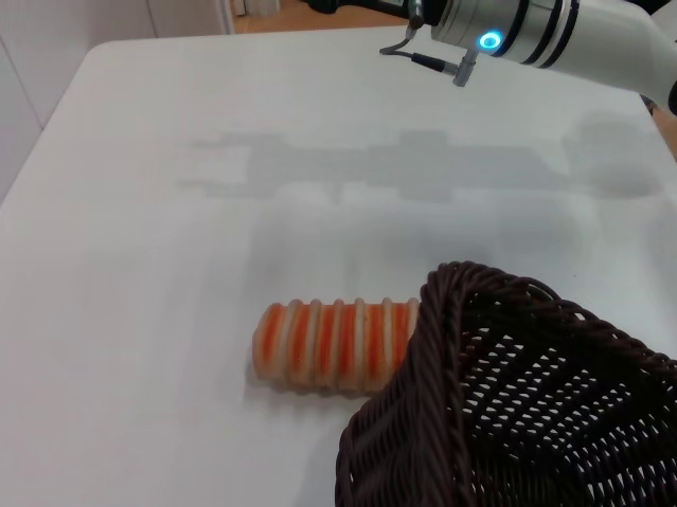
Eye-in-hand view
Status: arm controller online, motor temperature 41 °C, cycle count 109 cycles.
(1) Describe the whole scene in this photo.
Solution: A white tabletop holds a ridged orange and cream object, partly hidden by a dark woven basket in the lower right. Part of a pale robot arm with a glowing blue light reaches in at the top, and soft shadows fall across the table.
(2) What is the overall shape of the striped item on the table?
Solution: A ridged, rounded cylinder
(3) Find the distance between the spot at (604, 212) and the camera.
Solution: 0.585m.
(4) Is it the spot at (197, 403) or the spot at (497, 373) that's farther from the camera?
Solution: The spot at (197, 403) is further away.
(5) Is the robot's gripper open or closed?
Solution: The gripper's fingers are not clearly in view, but a shadow with two separated prongs suggests it is open.
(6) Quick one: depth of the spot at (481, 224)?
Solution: The depth is 0.582m.
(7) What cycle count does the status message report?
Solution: 109 cycles
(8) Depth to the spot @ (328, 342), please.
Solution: About 0.450m from the camera.
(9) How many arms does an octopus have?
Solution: Eight arms
